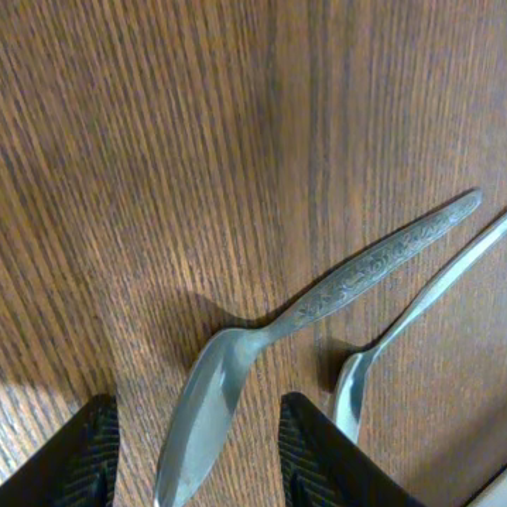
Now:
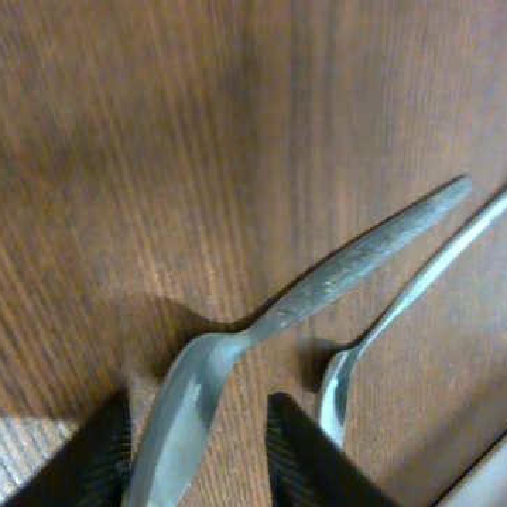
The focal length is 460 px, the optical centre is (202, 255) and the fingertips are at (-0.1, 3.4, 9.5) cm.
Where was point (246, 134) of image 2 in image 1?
[270, 147]
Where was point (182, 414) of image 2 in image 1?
[208, 402]
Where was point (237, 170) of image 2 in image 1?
[261, 178]
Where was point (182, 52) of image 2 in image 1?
[216, 73]
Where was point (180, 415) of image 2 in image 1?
[206, 402]
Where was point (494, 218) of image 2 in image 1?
[506, 230]
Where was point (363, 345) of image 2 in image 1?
[378, 348]
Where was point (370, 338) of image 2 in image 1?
[384, 342]
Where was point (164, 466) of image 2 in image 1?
[192, 447]
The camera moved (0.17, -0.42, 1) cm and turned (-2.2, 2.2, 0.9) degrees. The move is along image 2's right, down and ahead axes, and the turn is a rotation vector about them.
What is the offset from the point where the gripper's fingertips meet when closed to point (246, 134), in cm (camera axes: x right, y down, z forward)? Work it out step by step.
Match in image 1: (270, 147)
Lens distortion: small
Without the rotation = (270, 147) rotated by (2.2, -2.2, -0.9) degrees = (251, 128)
Disparity in y = 128 − 134 = -6 px, too small to triangulate
Depth ≈ 8.9 cm
Right of the camera = (x − centre x) × depth ÷ focal length = (246 − 202) × 8.9 ÷ 460 = 0.9 cm
Down from the camera = (y − centre y) × depth ÷ focal length = (134 − 255) × 8.9 ÷ 460 = -2.3 cm
Offset = (right, down, depth) − fingertips = (0.9, -2.3, 8.9) − (-0.1, 3.4, 9.5) = (1.0, -5.7, -0.6) cm
If I closed now, would that point be between the fingertips? no
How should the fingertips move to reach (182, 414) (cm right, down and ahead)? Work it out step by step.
Match in image 1: (208, 402)
Lens distortion: small
Without the rotation = (208, 402) rotated by (2.2, -2.2, -0.9) degrees = (193, 383)
Disparity in y = 383 − 414 = -31 px
Pixels from centre = 383 − 255 = 128 px
Depth = (focal length × move down − pixels from centre × move ahead) ÷ disparity = (460 × (-0.42) − 128 × 1) ÷ (-31) = (-193.2 − 128) ÷ (-31) = -321.2 ÷ (-31) = 10.4 cm
Right of the camera = (x − centre x) × depth ÷ focal length = (182 − 202) × 10.4 ÷ 460 = -0.5 cm
Down from the camera = (y − centre y) × depth ÷ focal length = (414 − 255) × 10.4 ÷ 460 = 3.6 cm
Offset = (right, down, depth) − fingertips = (-0.5, 3.6, 10.4) − (-0.1, 3.4, 9.5) = (-0.4, 0.2, 0.9) cm
If I closed now, would that point be between the fingertips? maybe
